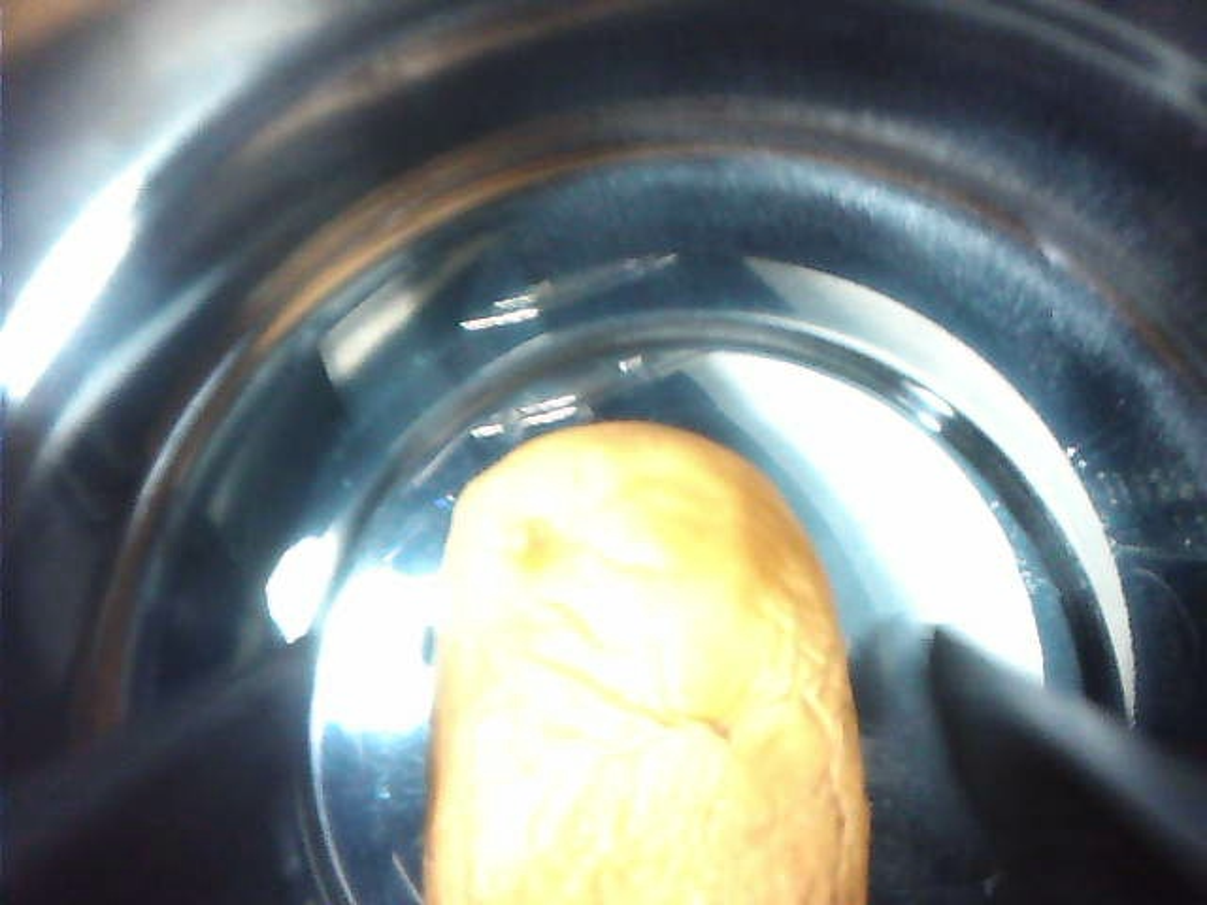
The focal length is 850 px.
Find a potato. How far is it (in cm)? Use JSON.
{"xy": [647, 736], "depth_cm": 8.2}
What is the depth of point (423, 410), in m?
0.16
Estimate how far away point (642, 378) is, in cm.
16.4
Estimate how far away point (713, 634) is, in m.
0.09
